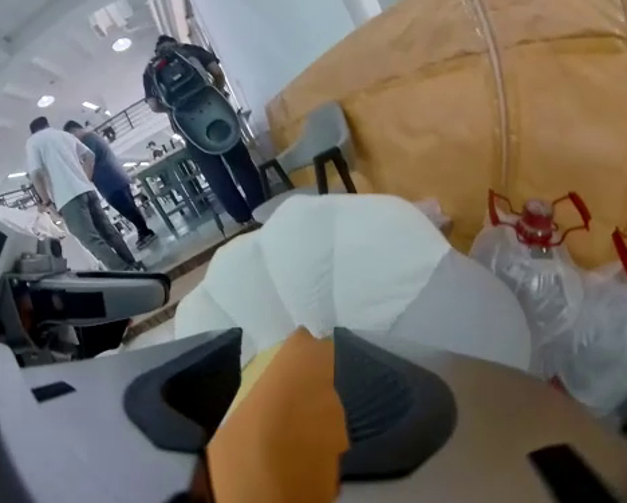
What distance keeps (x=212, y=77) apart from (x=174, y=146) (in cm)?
134.2

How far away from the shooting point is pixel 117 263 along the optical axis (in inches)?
45.13

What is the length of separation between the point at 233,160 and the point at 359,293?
125.6cm

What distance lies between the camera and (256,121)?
5.607 feet

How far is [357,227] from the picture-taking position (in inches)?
16.37

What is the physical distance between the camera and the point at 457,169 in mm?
534

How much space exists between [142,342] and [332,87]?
1833 mm

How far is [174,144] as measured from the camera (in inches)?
71.06

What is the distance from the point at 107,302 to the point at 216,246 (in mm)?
1470

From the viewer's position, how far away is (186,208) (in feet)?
6.756

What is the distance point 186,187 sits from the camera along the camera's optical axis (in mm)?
1890

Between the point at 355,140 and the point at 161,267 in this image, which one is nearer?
the point at 355,140

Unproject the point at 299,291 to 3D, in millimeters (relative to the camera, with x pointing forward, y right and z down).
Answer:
(511, -35, 103)

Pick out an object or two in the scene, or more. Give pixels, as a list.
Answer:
- cushion (272, 458)

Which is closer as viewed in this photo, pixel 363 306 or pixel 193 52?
pixel 363 306

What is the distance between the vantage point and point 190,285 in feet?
4.123

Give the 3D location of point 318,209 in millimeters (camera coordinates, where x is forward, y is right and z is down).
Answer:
(457, 12, -95)
